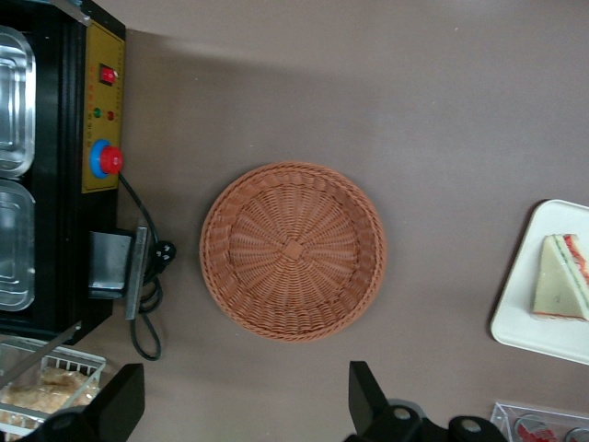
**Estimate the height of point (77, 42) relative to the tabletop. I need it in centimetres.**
12.0

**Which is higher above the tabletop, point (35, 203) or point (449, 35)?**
point (35, 203)

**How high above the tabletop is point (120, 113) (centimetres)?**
1.5

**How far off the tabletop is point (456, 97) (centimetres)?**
0.0

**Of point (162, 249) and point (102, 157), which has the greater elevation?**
point (102, 157)

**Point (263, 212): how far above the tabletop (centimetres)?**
1.6

